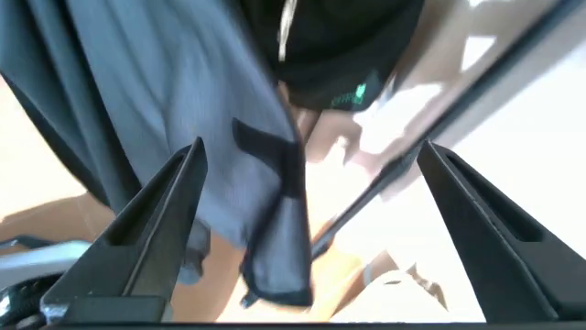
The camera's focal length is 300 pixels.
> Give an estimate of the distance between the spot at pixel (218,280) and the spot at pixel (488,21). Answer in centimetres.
about 104.8 centimetres
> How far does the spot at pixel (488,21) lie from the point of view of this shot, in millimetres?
about 490 millimetres
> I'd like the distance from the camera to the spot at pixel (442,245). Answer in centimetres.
about 80.3 centimetres
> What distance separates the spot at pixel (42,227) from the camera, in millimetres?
about 999 millimetres
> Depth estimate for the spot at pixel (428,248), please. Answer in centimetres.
about 86.4 centimetres
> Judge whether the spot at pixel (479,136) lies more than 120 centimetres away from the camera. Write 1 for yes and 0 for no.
0
